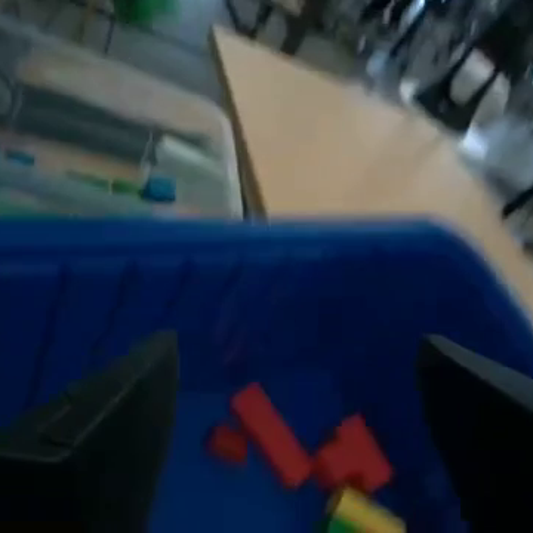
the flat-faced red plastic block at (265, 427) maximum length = 9.2 cm
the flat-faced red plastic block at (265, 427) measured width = 3.2 cm
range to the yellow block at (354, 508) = 38.4 cm
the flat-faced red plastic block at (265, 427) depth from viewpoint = 41.4 cm
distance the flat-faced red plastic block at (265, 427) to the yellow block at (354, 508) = 9.5 cm
